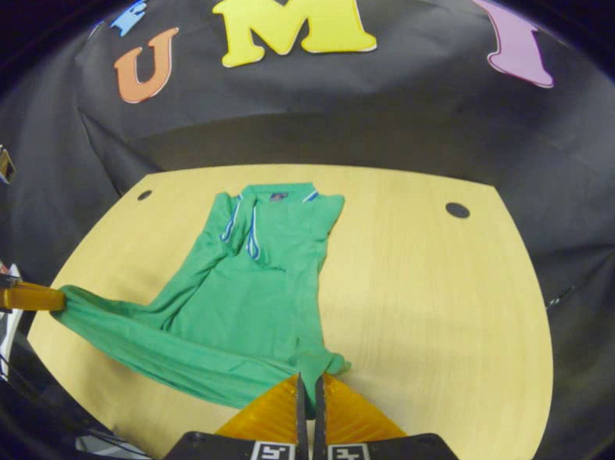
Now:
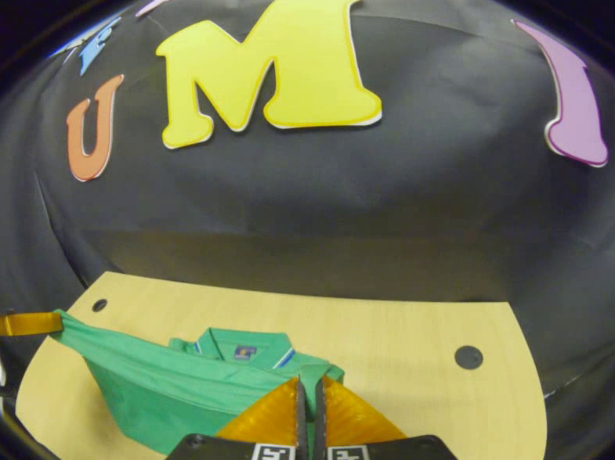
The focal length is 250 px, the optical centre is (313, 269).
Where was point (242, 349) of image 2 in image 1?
[276, 195]
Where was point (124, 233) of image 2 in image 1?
[176, 131]
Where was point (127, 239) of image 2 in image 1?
[178, 136]
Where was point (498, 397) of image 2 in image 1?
[484, 239]
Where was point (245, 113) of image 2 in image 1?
[288, 44]
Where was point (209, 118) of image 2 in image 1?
[261, 48]
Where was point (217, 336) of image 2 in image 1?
[256, 188]
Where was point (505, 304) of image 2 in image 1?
[492, 188]
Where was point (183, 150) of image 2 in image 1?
[239, 67]
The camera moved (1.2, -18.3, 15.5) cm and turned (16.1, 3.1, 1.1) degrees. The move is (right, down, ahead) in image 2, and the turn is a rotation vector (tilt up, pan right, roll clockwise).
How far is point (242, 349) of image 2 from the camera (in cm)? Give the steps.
Same point in image 1: (276, 195)
Lens distortion: too large to triangulate
Depth by eye ≈ 39.1 cm
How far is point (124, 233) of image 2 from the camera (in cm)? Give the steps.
Same point in image 1: (176, 131)
Lens distortion: too large to triangulate
Depth by eye ≈ 45.4 cm
